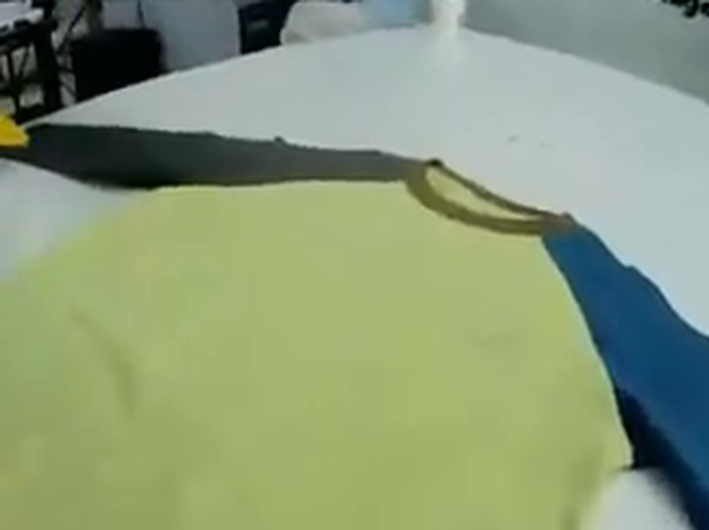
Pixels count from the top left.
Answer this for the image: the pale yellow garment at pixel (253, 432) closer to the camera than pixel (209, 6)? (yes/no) yes
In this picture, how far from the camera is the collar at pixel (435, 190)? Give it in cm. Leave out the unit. 41.2
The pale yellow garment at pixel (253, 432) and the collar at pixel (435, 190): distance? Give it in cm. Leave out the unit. 25.0
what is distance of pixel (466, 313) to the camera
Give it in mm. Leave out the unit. 294
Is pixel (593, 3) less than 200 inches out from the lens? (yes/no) yes
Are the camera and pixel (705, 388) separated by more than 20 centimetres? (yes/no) yes
